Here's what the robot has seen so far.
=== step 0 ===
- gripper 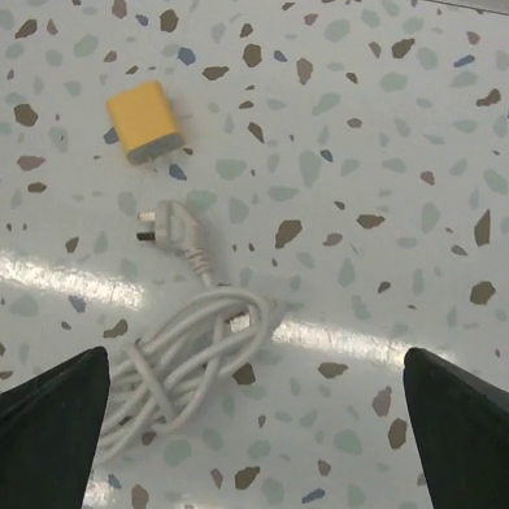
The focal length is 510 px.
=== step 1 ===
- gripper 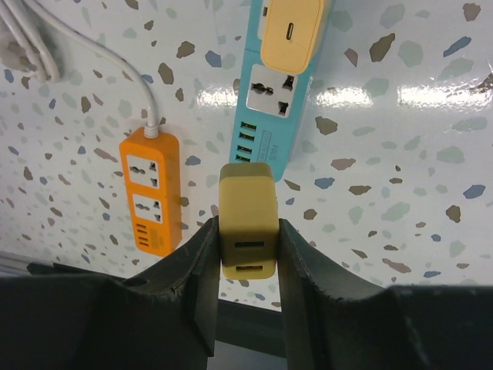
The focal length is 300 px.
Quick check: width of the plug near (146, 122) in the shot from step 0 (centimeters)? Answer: 4.1 centimeters
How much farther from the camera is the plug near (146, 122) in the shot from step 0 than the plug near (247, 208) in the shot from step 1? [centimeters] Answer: 21.7 centimeters
